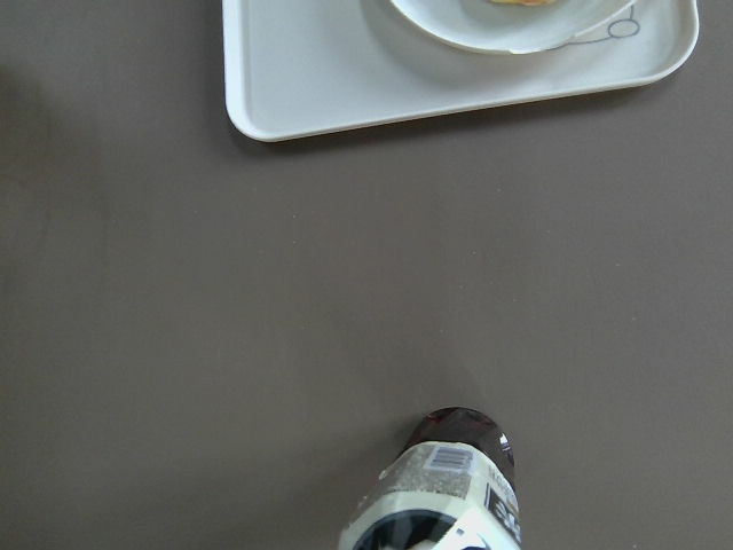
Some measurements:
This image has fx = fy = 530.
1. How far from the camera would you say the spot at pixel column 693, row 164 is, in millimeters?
318 millimeters
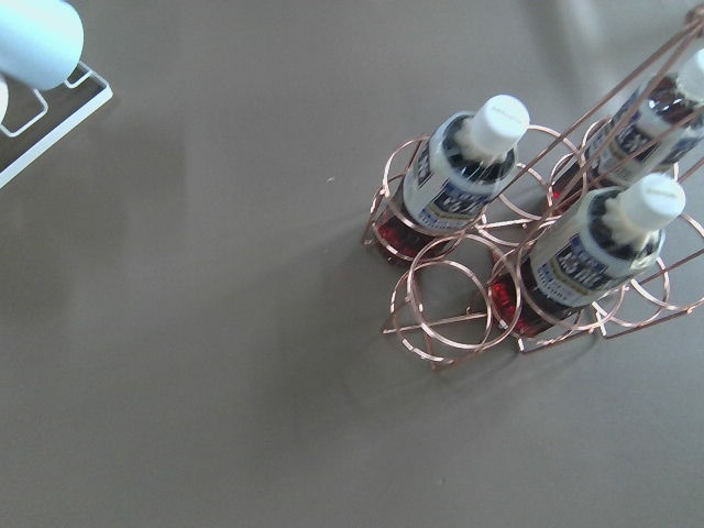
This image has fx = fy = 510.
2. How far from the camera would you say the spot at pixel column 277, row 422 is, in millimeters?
437 millimeters
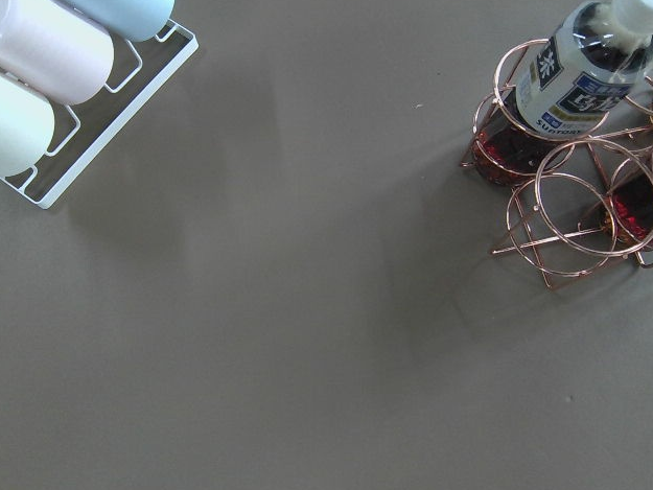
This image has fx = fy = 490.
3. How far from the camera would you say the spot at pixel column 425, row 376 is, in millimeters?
407 millimeters
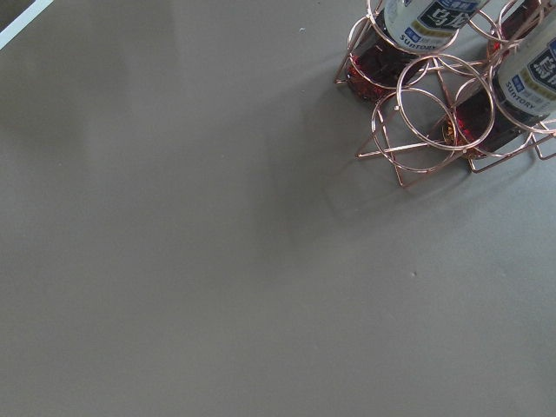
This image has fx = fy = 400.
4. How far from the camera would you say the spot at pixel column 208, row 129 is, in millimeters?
420 millimeters
